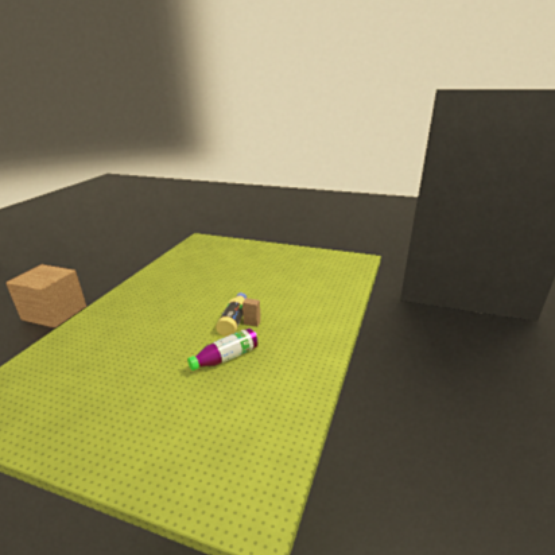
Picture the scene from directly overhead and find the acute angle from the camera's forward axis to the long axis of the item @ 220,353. Roughly 54 degrees.
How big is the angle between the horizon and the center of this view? Roughly 27 degrees.
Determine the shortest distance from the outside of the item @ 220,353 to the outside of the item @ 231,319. Roughly 1.2 inches.
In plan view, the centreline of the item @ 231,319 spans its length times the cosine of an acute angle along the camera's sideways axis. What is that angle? Roughly 80 degrees.
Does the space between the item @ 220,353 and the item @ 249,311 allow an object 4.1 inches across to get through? Nope.
